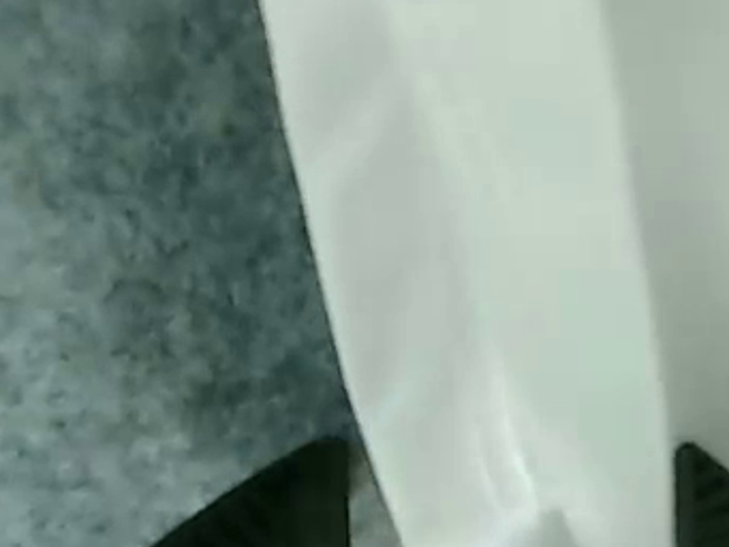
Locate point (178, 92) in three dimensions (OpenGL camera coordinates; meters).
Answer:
(-0.019, 0.019, -0.103)

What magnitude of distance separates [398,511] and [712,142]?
0.056 meters

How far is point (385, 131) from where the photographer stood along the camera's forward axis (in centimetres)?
10.4

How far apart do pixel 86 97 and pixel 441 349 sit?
0.047m

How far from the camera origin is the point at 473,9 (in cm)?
9.9

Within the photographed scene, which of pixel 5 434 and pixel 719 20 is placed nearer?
pixel 719 20

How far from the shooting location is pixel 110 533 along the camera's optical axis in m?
0.124

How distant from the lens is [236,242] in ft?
0.356

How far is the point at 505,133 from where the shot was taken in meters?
0.101

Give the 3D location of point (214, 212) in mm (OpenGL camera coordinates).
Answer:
(-16, 7, -107)

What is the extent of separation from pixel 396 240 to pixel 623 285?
2.6cm

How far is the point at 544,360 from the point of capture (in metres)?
0.109

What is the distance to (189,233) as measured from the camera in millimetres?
108

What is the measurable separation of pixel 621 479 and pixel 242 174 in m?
0.057

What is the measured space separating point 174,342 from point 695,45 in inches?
2.58

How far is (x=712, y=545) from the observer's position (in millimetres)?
100

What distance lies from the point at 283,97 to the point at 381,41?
12 mm

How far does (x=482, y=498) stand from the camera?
11.5 cm

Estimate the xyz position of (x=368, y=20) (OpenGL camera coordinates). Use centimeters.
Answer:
(0.0, 2.6, -10.0)

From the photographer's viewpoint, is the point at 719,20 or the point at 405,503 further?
the point at 405,503
